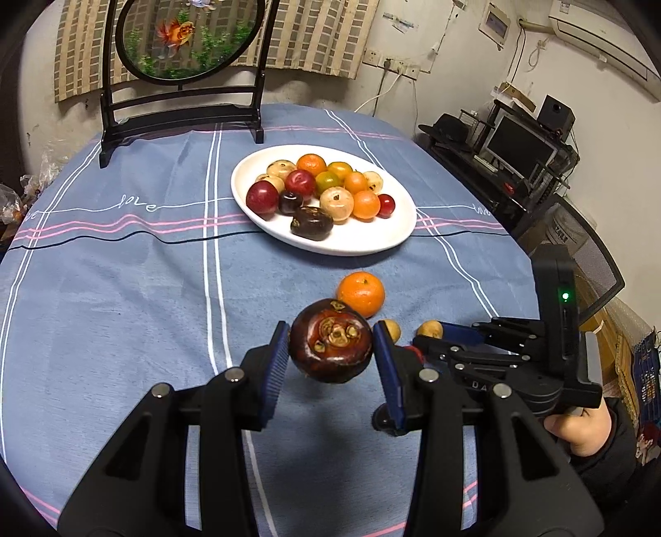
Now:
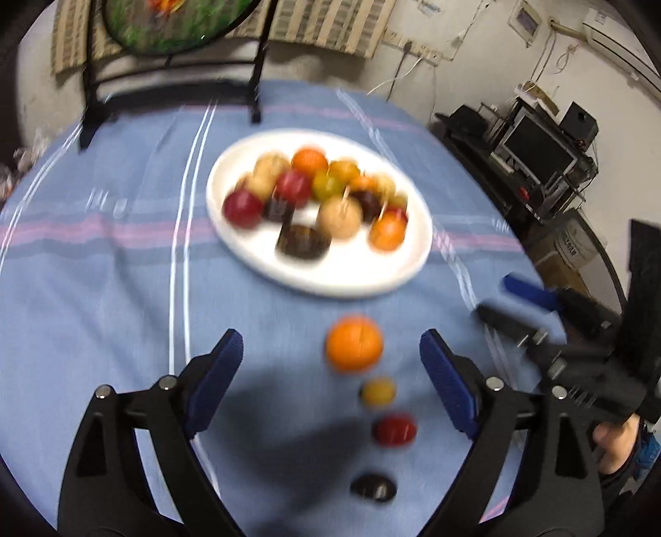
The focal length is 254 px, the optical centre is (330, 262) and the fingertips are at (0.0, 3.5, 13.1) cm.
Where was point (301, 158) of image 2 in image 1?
[304, 161]
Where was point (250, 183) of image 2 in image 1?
[266, 180]
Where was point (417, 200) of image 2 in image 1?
[402, 189]
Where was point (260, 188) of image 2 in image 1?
[274, 182]
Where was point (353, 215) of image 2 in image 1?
[350, 199]
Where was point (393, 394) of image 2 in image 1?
[399, 334]
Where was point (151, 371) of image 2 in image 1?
[191, 324]
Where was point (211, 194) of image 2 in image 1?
[235, 188]
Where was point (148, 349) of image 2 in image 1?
[188, 308]
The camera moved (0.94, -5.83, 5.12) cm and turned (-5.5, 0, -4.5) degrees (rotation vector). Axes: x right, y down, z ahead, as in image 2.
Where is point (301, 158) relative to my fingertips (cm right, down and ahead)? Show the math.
In image 1: (304, 161)
Lens distortion: small
With the camera's turn undone = (304, 161) rotated by (5.5, 0, 4.5) degrees = (312, 130)
Shift in y = 130 − 158 = -28 px
Pixels from centre = 130 − 262 = -132 px
Depth = (focal length × move down − pixels from centre × move ahead) ÷ shift = (254 × (-5.83) − (-132) × 5.12) ÷ (-28) = (-1480.82 − (-675.84)) ÷ (-28) = -804.98 ÷ (-28) = 28.7 cm
Right of the camera ≈ -3.4 cm
Down from the camera ≈ -12.5 cm
Offset = (right, down, depth) − fingertips = (-3.4, -12.5, 28.7) − (0.0, 3.5, 13.1) = (-3.4, -16.0, 15.6) cm
Between the fingers? no
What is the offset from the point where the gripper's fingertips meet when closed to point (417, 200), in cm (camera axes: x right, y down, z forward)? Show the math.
In image 1: (402, 189)
Lens distortion: small
With the camera's turn undone = (402, 189) rotated by (5.5, 0, 4.5) degrees = (411, 168)
Shift in y = 168 − 200 = -32 px
Pixels from centre = 168 − 262 = -94 px
Depth = (focal length × move down − pixels from centre × move ahead) ÷ shift = (254 × (-5.83) − (-94) × 5.12) ÷ (-32) = (-1480.82 − (-481.28)) ÷ (-32) = -999.54 ÷ (-32) = 31.2 cm
Right of the camera ≈ 11.4 cm
Down from the camera ≈ -8.1 cm
Offset = (right, down, depth) − fingertips = (11.4, -8.1, 31.2) − (0.0, 3.5, 13.1) = (11.4, -11.6, 18.1) cm
Between the fingers? no
